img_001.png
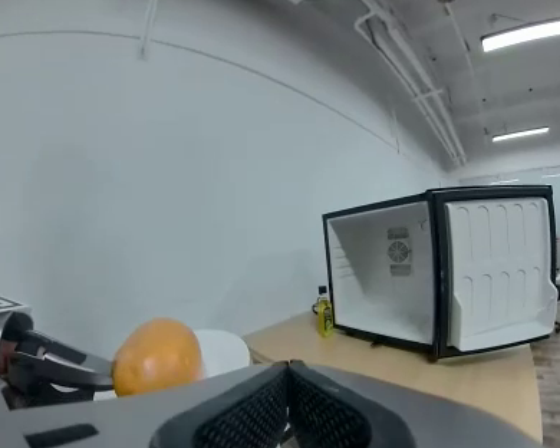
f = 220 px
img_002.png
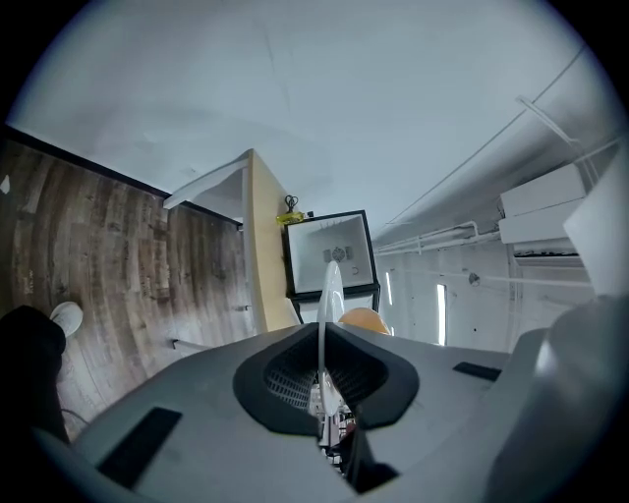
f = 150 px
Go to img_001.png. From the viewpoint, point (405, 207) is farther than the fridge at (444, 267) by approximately 12.3 cm.
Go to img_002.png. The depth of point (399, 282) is 447.6 cm.
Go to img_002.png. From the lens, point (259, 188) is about 59.9 cm away.
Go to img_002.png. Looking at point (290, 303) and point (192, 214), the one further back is point (192, 214).
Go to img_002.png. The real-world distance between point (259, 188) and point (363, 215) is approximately 52.5 cm.
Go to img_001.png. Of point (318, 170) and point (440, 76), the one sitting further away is point (440, 76).
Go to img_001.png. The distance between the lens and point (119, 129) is 66.5 cm.
